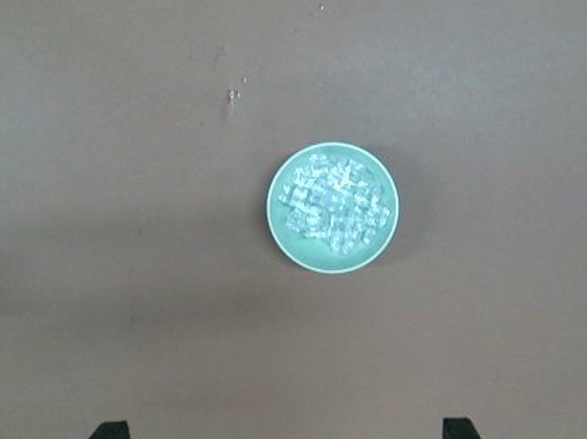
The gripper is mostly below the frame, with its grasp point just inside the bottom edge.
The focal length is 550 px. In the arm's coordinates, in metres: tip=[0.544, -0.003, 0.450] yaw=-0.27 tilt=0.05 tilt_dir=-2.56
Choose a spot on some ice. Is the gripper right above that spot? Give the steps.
Ice: at (334, 206)
Spot straight below the gripper: (321, 225)
Offset right in the picture ≈ 0.014 m
Offset up in the picture ≈ 0.021 m
Picture right, in the arm's axes = (cos(yaw), sin(yaw)) = (cos(-0.27), sin(-0.27)) = (0.964, -0.267)
Picture up, in the arm's axes = (-sin(yaw), cos(yaw)) = (0.267, 0.964)
Move = offset right * picture right + offset up * picture up = 0.014 * (0.964, -0.267) + 0.021 * (0.267, 0.964) = (0.019, 0.017) m
Target = tip + move = (0.544, -0.003) + (0.019, 0.017) = (0.563, 0.014) m
Distance to move = sqrt(0.019^2 + 0.017^2) = 0.025 m
Lined up (within 0.02 m)? 0.025 >= 0.02, so no
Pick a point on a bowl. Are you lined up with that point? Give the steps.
Bowl: at (285, 237)
Spot straight below the gripper: (321, 225)
Offset right in the picture ≈ -0.039 m
Offset up in the picture ≈ -0.010 m
Picture right, in the arm's axes = (cos(yaw), sin(yaw)) = (cos(-0.27), sin(-0.27)) = (0.964, -0.267)
Picture up, in the arm's axes = (-sin(yaw), cos(yaw)) = (0.267, 0.964)
Move = offset right * picture right + offset up * picture up = -0.039 * (0.964, -0.267) + (-0.010) * (0.267, 0.964) = (-0.040, 0.001) m
Target = tip + move = (0.544, -0.003) + (-0.040, 0.001) = (0.504, -0.002) m
Distance to move = sqrt((-0.040)^2 + 0.001^2) = 0.040 m
Lined up (within 0.02 m)? 0.040 >= 0.02, so no
